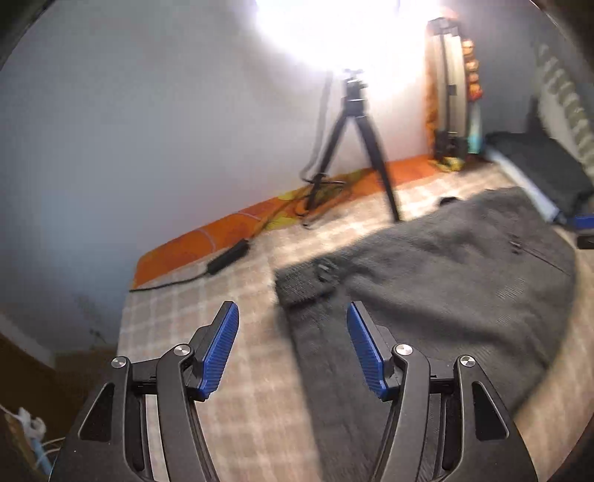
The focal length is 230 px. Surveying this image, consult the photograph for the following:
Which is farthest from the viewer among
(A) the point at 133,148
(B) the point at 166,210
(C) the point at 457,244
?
(B) the point at 166,210

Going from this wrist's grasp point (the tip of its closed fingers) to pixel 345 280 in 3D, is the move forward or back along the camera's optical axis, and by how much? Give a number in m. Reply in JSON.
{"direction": "forward", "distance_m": 0.088}

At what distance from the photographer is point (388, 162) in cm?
40.0

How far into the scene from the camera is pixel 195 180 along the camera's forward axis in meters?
0.336

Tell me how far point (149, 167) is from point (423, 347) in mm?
419

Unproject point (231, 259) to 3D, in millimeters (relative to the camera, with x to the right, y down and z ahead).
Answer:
(-86, 21, 310)

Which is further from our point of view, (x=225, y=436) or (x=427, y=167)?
(x=427, y=167)

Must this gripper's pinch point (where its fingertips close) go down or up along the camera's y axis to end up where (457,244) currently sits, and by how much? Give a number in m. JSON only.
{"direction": "up", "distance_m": 0.035}

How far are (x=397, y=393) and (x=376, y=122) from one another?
1.304 feet

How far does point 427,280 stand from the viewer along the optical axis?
188mm

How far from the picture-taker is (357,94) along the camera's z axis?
0.234 meters

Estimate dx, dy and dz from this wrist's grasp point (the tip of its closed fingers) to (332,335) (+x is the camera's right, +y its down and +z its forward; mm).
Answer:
(36, 47, 64)

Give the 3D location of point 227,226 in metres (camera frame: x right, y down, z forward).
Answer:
(-0.112, -0.031, 0.379)

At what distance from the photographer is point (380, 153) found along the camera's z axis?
0.855 feet

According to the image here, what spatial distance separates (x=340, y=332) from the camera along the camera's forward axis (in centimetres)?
19.4

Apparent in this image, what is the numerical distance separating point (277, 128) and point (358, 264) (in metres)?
0.234

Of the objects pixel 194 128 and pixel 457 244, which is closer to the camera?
pixel 457 244

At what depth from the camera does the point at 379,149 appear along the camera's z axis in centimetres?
25.9

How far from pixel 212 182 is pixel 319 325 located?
27.8cm

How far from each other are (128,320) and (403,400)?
0.386 metres

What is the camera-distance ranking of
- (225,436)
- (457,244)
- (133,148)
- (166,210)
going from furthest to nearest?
(166,210)
(133,148)
(457,244)
(225,436)

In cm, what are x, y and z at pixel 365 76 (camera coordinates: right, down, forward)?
(11.4, -26.4, 27.3)

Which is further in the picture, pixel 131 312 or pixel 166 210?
pixel 166 210

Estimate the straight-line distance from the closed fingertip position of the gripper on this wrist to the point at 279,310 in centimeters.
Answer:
12.0

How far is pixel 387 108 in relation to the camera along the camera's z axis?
1.048 feet

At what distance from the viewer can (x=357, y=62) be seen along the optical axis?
253 mm

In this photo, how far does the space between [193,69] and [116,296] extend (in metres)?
0.552
